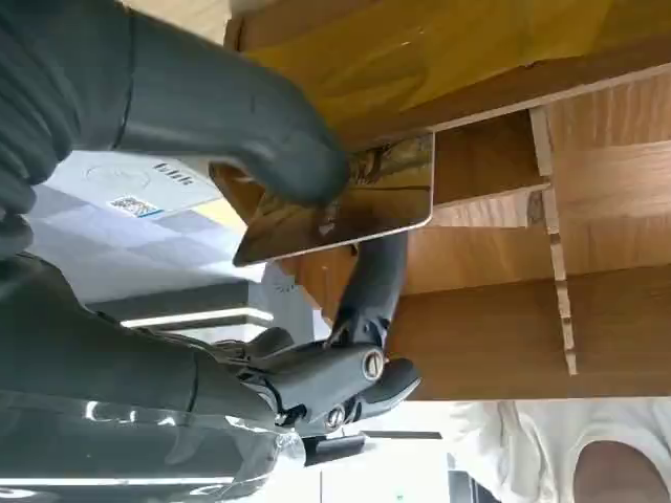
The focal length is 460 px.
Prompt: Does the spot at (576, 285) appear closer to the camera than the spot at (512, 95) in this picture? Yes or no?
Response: No

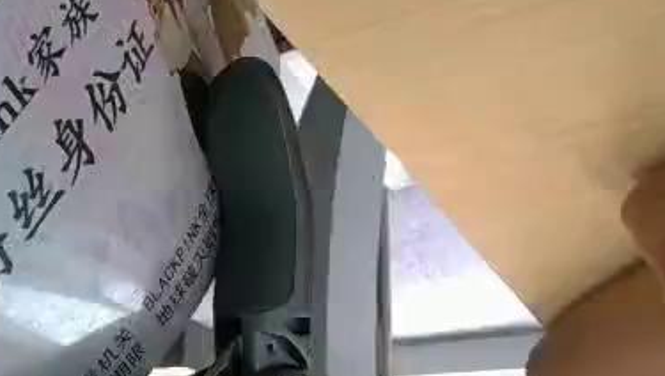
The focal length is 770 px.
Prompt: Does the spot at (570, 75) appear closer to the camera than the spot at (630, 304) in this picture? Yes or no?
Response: Yes

